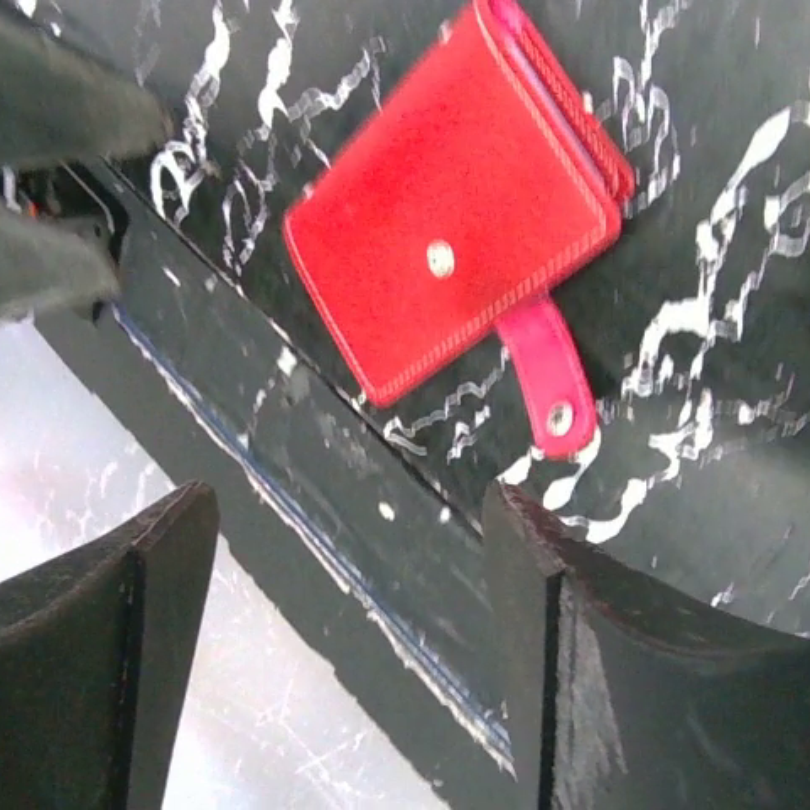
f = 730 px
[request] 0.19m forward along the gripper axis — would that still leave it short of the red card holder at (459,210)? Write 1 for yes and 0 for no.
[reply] 0
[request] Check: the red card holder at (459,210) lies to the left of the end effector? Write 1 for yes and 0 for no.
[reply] 0
